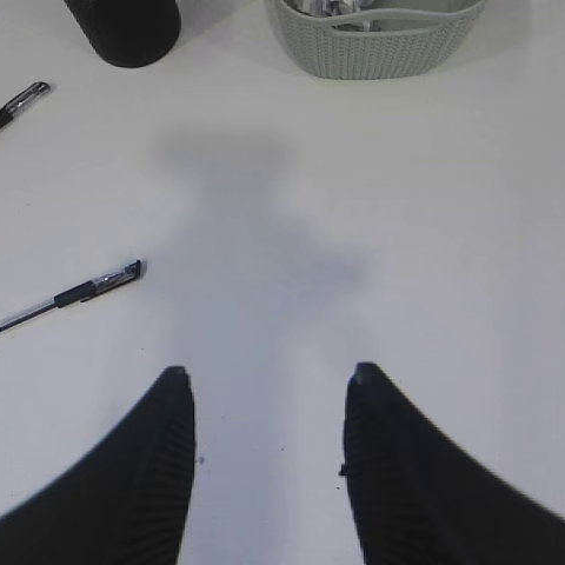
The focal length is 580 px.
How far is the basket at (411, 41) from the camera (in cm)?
41.8
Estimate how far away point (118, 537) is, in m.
0.064
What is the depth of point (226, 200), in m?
0.447
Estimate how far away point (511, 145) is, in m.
0.437
